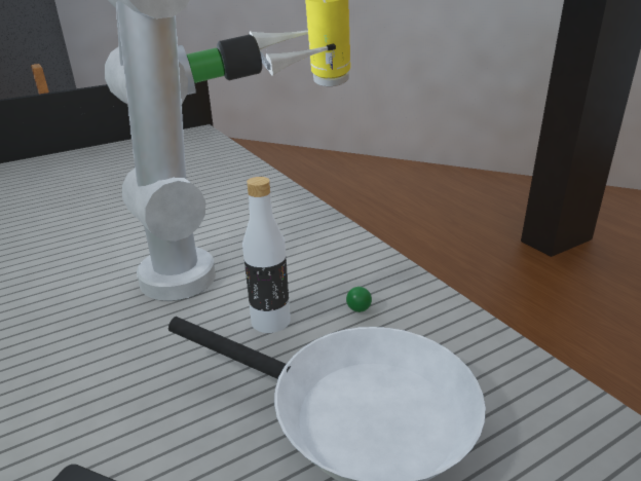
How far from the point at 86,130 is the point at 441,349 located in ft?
4.213

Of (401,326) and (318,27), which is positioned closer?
(401,326)

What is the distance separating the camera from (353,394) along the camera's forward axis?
2.196ft

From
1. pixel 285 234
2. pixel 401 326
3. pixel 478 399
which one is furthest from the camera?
pixel 285 234

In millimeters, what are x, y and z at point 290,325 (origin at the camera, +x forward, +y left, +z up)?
(800, 46, -128)

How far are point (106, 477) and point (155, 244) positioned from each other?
37.1cm

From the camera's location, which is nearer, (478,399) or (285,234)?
(478,399)

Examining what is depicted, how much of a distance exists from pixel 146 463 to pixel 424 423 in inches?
12.67

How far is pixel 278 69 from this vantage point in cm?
84.5

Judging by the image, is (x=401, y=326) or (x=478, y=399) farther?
(x=401, y=326)

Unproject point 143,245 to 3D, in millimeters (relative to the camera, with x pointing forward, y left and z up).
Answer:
(1030, 346, -9)

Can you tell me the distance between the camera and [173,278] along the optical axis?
85.9 cm

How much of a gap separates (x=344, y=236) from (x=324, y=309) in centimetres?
23.9

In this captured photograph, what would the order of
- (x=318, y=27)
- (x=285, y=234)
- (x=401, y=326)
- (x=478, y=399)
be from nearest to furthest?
(x=478, y=399)
(x=401, y=326)
(x=318, y=27)
(x=285, y=234)

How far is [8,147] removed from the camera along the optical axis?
1451 millimetres

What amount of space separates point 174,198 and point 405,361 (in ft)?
1.346

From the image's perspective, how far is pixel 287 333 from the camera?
783mm

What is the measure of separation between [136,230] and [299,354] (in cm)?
56.3

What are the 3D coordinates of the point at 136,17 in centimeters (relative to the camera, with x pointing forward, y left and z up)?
(68.9, 24.1, 29.1)

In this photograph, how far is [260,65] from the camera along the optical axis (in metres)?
0.862

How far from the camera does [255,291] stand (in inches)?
29.67

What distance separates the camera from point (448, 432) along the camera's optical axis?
2.015ft

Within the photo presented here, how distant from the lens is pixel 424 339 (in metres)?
0.696
